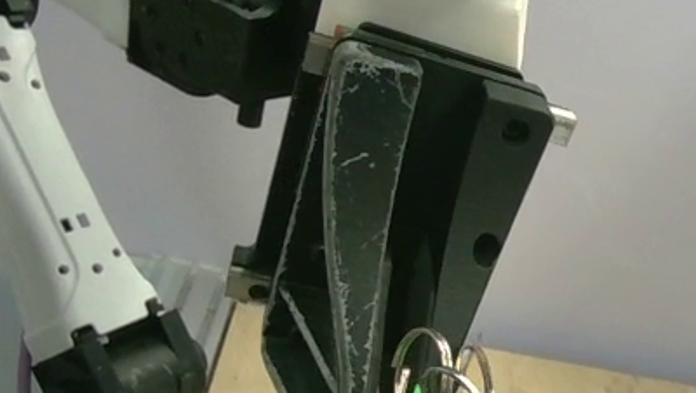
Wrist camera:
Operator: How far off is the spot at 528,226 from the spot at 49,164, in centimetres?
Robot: 45.2 cm.
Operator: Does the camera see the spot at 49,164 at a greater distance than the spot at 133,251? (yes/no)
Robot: No.
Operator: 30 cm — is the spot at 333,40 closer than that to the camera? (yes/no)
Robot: Yes.
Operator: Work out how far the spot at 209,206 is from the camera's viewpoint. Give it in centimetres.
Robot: 78.2 cm.
